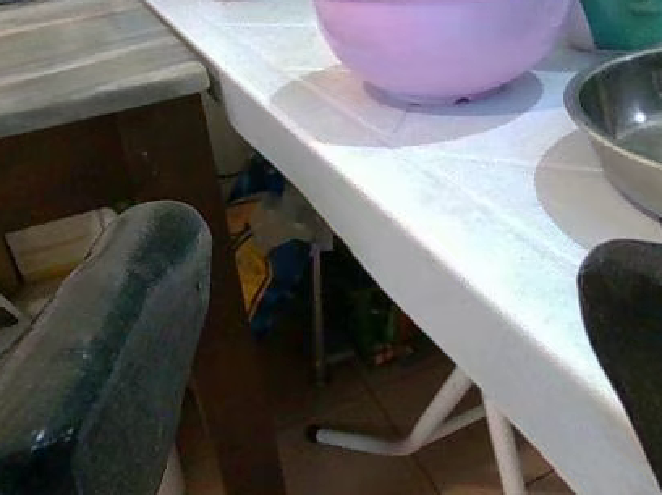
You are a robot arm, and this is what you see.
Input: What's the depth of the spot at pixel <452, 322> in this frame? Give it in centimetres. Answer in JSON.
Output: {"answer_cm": 22.3}
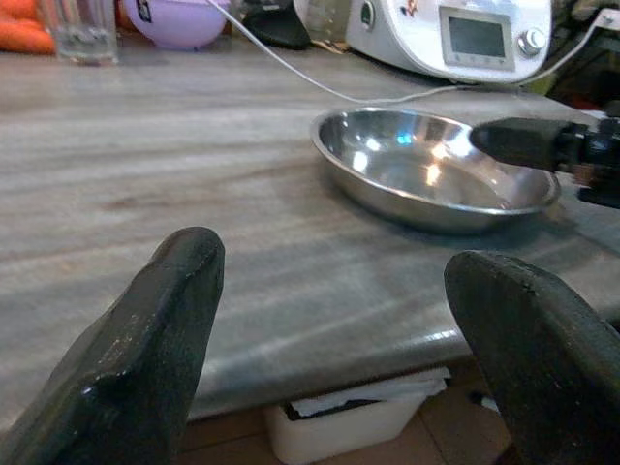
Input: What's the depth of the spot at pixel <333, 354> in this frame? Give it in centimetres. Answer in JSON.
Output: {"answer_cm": 15.1}
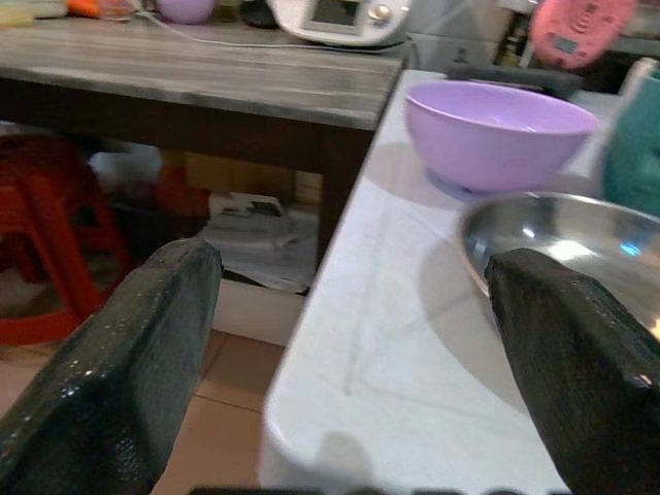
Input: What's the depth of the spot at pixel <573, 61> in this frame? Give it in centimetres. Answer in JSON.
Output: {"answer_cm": 67.8}
